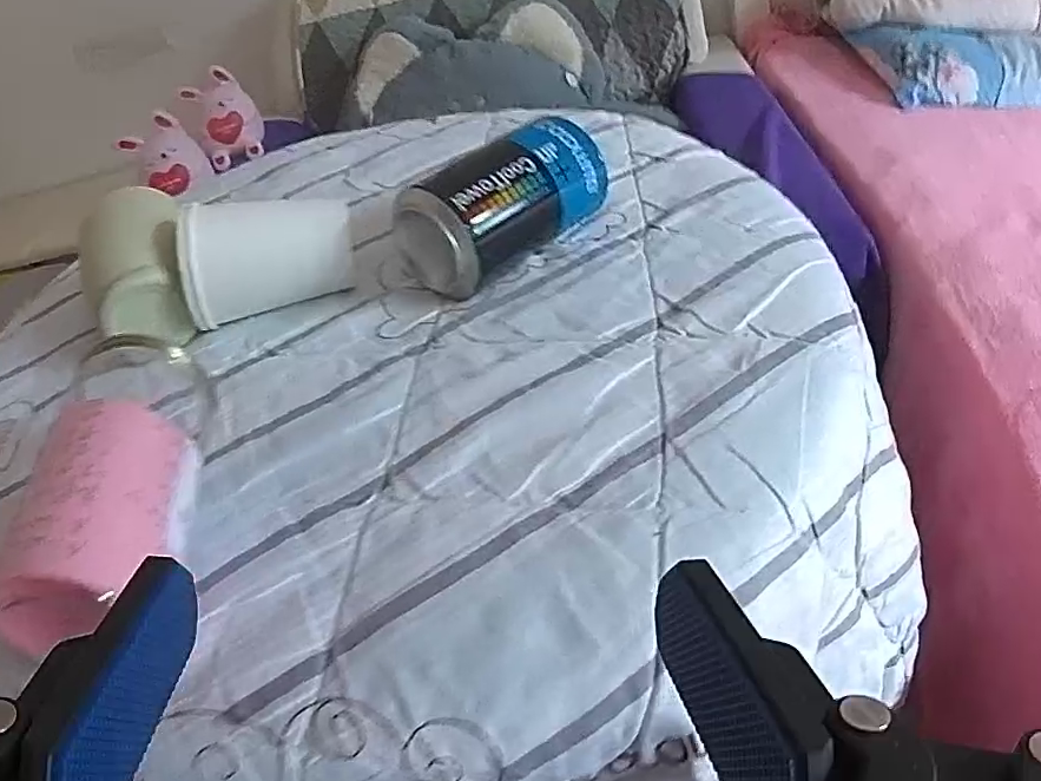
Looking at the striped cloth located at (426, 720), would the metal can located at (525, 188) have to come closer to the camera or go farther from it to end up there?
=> Closer.
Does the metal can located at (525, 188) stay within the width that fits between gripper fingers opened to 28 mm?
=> No.
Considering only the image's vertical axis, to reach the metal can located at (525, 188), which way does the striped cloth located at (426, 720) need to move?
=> Up.
